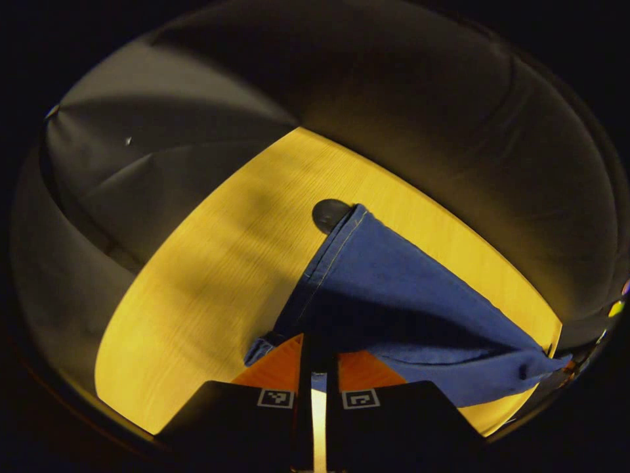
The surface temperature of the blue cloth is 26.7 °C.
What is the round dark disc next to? The round dark disc is next to a corner of the blue cloth.
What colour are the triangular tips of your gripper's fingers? The tips of your gripper's fingers are orange.
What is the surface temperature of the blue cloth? 26.7 °C
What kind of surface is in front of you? It is a yellowish, wood-like flat surface with dark material around it.
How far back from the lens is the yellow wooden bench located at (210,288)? Roughly 17.9 cm from the viewpoint.
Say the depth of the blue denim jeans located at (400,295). About 20.8 cm.
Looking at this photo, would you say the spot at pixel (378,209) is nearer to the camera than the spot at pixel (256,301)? No
